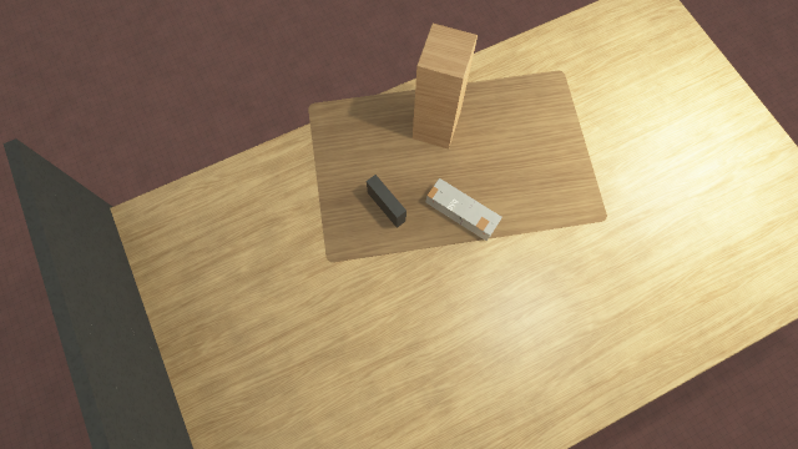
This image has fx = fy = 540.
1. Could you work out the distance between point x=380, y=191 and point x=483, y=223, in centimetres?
approximately 21 cm
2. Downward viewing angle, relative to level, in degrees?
approximately 71 deg
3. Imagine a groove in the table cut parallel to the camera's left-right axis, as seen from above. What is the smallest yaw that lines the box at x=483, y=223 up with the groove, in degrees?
approximately 34 deg
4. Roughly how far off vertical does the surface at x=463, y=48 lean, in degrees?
approximately 90 deg
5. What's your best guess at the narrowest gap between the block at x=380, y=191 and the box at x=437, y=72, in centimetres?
approximately 13 cm
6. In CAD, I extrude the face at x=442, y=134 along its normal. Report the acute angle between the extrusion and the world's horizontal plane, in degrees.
approximately 0 deg
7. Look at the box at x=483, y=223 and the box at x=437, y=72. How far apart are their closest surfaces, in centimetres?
approximately 9 cm
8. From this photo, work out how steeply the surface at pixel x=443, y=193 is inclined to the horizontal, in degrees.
approximately 0 deg
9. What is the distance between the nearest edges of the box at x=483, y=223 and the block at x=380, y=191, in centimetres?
approximately 6 cm
